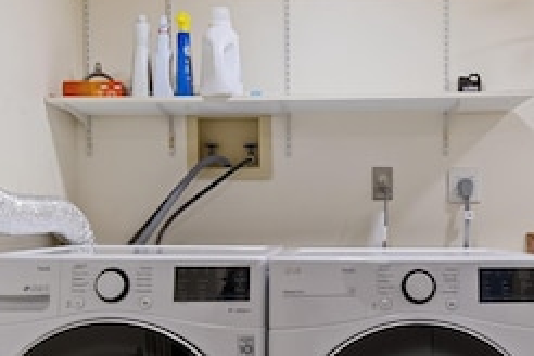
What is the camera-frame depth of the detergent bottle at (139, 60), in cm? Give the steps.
Opposite edges: (140, 14), (140, 97)
Physical span across the line of sight ≈ 28.1 cm
Span in pixels = 97 − 14 = 83 px
Focal length ≈ 670 px
Distance from the camera = focal length × physical span / span in pixels = 670 × 28.1 / 83 = 226.8 cm
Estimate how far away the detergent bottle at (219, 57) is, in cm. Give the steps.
Opposite edges: (222, 6), (221, 97)
Physical span across the line of sight ≈ 29.5 cm
Span in pixels = √((222 − 221)² + (97 − 6)²) = 91 px
Distance from the camera = focal length × physical span / span in pixels = 670 × 29.5 / 91 = 217.2 cm
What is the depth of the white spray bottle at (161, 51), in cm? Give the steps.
Opposite edges: (160, 16), (163, 97)
Physical span across the line of sight ≈ 27.5 cm
Span in pixels = √((163 − 160)² + (97 − 16)²) = 81 px
Distance from the camera = focal length × physical span / span in pixels = 670 × 27.5 / 81 = 227.5 cm
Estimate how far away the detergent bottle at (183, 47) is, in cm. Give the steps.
Opposite edges: (184, 10), (184, 96)
Physical span across the line of sight ≈ 28.8 cm
Span in pixels = 96 − 10 = 86 px
Distance from the camera = focal length × physical span / span in pixels = 670 × 28.8 / 86 = 224.4 cm
